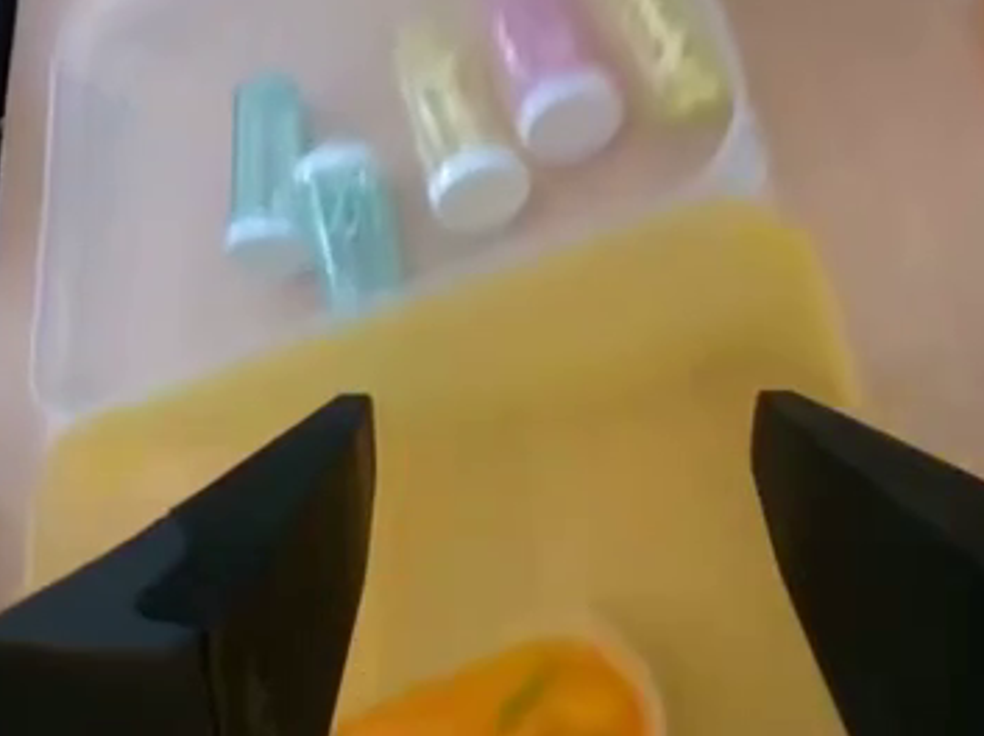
Can I get the width of the white cap located at 570,112?
1: 0.051 meters 2: 0.015 meters 3: 0.027 meters 4: 0.095 meters
3
Say the depth of the white cap located at 570,112.
1: 0.226 meters 2: 0.379 meters
1
